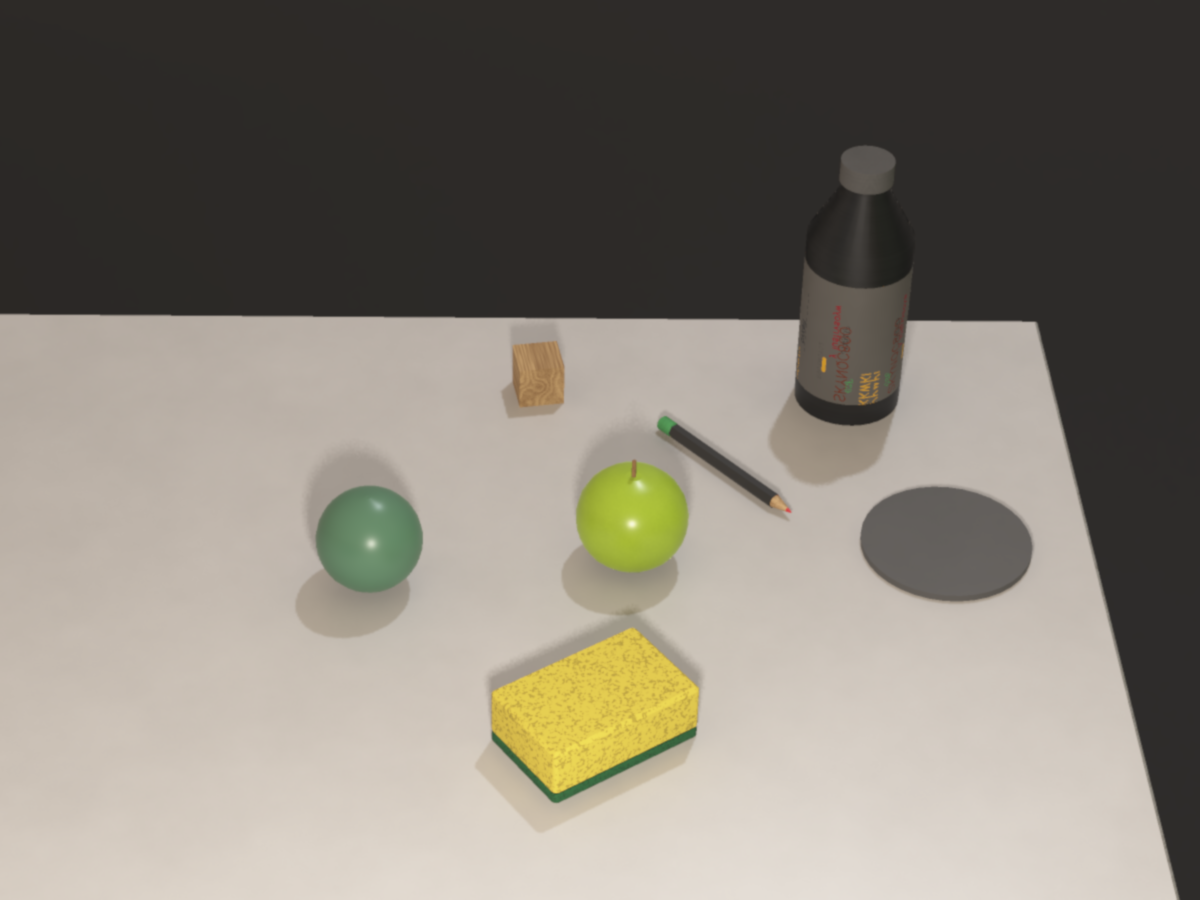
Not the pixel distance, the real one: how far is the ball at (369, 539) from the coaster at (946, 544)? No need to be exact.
0.3 m
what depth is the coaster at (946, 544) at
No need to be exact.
1.5 m
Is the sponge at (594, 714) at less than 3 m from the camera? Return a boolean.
true
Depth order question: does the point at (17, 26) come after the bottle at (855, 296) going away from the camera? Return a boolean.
true
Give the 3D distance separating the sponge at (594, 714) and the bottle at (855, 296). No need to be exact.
0.3 m
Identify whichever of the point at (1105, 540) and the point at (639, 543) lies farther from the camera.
the point at (1105, 540)
